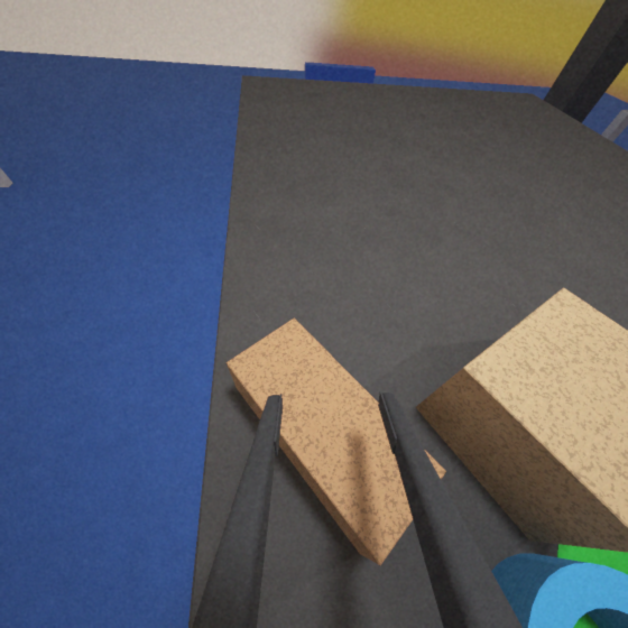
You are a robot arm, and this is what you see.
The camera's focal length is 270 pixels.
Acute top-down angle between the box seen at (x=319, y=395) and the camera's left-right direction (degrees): 48
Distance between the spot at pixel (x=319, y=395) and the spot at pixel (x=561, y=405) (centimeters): 15.9
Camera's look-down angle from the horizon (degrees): 54
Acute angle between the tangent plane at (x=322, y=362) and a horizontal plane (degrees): 0
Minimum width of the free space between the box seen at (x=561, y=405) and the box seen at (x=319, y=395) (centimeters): 4.3
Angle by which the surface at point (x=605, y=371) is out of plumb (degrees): 90
